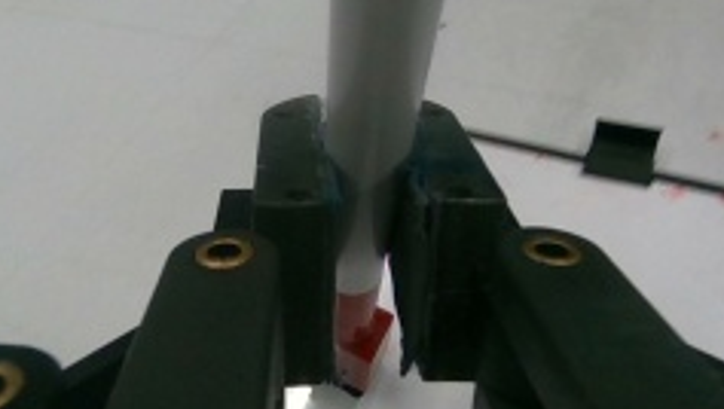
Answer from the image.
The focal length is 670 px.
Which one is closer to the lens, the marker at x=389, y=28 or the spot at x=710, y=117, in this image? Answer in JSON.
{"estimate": "marker at x=389, y=28"}
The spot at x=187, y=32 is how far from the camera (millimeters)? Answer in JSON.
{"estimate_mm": 242}
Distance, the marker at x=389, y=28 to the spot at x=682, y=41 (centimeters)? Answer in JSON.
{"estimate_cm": 17.2}
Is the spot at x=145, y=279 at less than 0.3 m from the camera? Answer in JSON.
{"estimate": true}
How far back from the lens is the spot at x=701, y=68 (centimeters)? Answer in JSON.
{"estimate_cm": 19.9}
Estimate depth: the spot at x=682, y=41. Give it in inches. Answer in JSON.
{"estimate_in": 8.2}
